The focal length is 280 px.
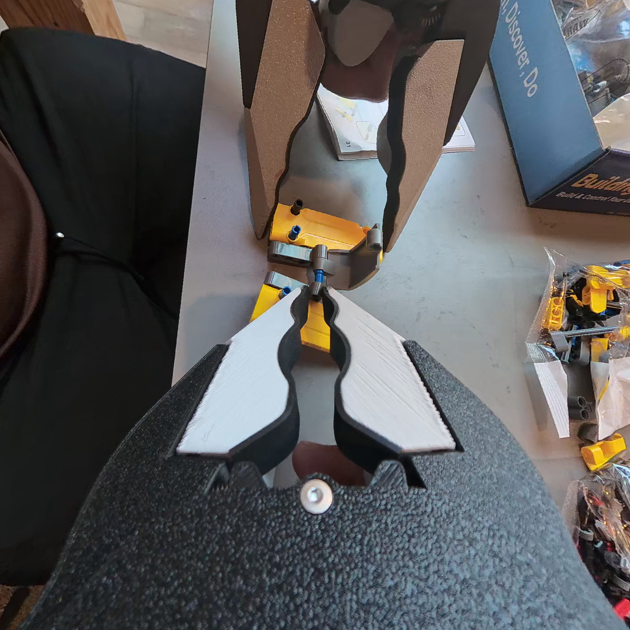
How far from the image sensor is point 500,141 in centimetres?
24.6

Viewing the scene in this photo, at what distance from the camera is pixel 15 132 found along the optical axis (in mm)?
245

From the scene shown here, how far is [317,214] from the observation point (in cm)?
17.0

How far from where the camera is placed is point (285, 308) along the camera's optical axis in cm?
11.6

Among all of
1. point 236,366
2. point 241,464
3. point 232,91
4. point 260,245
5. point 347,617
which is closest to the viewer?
point 347,617

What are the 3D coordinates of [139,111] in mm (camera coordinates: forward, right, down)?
(291, -180, -210)

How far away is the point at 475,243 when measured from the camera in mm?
210

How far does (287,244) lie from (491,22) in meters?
0.129

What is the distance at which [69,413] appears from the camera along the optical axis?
0.202 m

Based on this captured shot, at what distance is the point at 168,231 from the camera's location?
0.323 meters

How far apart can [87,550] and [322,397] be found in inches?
4.61

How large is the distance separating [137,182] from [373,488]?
0.350 m

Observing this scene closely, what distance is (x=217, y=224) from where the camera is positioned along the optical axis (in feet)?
0.558

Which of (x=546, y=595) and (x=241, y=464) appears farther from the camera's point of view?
(x=241, y=464)

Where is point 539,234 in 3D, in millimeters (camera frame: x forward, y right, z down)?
(226, 184, -66)

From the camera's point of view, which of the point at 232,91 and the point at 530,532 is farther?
the point at 232,91

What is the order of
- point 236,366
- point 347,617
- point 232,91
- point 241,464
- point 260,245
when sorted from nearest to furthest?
point 347,617, point 241,464, point 236,366, point 260,245, point 232,91

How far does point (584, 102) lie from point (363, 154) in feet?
0.499

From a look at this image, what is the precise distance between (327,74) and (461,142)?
0.137m

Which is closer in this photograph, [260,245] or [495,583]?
[495,583]

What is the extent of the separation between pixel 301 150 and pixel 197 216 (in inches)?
3.47

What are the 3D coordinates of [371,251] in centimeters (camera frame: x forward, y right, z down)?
(13.7, 2.8, -3.2)

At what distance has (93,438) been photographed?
7.94 inches
